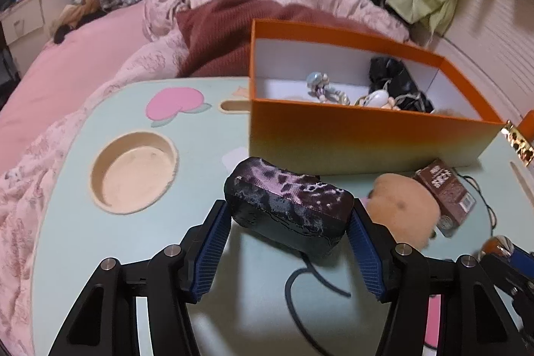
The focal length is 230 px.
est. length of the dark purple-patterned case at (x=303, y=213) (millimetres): 59
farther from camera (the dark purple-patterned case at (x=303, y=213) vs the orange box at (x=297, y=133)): orange box
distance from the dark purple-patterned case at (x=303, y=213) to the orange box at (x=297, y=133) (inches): 1.8
